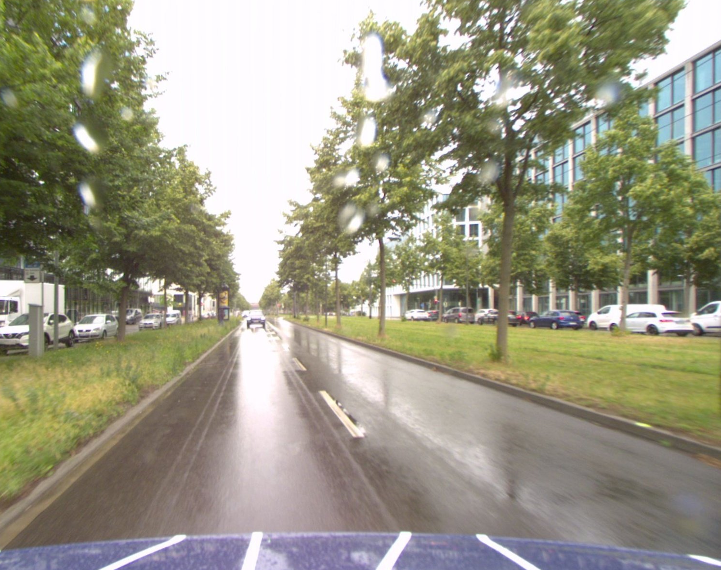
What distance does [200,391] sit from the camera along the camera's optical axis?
8542 mm

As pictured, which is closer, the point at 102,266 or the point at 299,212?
the point at 102,266

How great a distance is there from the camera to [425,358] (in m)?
12.0

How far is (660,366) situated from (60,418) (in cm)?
1230

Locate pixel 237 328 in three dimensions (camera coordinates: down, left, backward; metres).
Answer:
(3.82, 11.25, -37.62)

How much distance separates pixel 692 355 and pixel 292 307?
192 ft

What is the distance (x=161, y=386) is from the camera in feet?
27.3

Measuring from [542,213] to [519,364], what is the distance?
22.1 meters

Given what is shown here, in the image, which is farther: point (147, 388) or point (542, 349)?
point (542, 349)

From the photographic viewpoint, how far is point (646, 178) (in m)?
21.7

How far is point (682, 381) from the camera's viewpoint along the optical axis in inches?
380

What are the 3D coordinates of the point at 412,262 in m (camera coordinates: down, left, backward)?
(-2.32, -4.88, -51.19)

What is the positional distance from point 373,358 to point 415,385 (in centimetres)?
475

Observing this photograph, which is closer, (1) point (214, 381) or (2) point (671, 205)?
(1) point (214, 381)

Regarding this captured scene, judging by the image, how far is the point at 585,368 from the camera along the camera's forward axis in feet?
37.3

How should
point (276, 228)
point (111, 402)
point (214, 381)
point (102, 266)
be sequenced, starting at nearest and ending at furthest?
point (111, 402) → point (214, 381) → point (102, 266) → point (276, 228)

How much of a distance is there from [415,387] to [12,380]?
25.3ft

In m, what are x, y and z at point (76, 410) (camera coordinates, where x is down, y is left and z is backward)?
(1.68, 3.81, -5.09)

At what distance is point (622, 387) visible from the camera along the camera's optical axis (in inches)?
341

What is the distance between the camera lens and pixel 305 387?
8630 mm

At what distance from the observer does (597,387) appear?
8585 millimetres

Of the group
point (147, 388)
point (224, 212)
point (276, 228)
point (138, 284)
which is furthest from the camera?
point (276, 228)

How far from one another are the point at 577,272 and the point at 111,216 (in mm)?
43267
